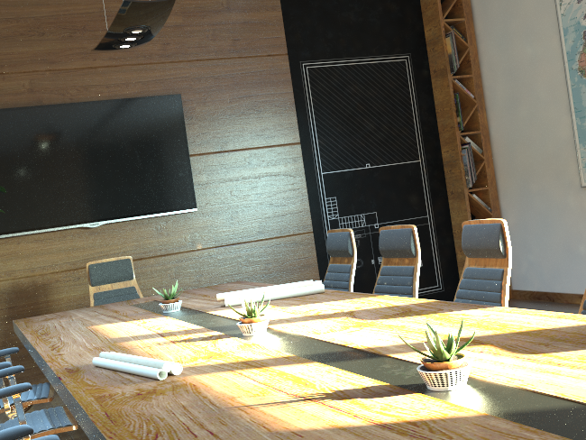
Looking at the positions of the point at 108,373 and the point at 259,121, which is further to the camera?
the point at 259,121

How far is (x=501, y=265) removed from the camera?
4230 millimetres

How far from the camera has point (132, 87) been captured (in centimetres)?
765

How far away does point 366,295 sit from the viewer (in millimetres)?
4408

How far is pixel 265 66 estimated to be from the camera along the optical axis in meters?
8.20

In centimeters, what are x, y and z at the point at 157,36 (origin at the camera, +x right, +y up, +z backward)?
(-133, 180, -776)

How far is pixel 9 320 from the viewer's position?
713 centimetres

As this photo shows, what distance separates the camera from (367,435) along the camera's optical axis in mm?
1840

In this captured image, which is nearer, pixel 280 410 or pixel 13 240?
pixel 280 410

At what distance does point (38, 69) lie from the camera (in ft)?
24.0

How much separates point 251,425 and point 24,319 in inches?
162

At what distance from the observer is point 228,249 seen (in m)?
7.97

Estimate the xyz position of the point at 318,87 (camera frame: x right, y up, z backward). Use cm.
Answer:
(27, 142, -853)

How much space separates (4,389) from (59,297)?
3696 millimetres

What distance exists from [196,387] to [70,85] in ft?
17.9

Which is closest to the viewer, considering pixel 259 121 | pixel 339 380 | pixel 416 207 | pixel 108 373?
pixel 339 380

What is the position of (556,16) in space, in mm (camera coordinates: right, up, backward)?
(2493, 1926, -7658)

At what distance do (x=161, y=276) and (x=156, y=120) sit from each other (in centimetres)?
151

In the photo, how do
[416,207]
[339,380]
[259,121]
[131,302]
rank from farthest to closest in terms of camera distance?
[416,207], [259,121], [131,302], [339,380]

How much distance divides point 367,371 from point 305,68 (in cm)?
631

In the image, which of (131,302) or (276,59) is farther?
(276,59)

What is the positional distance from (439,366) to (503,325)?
91cm

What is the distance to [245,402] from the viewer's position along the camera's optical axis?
2.31 meters
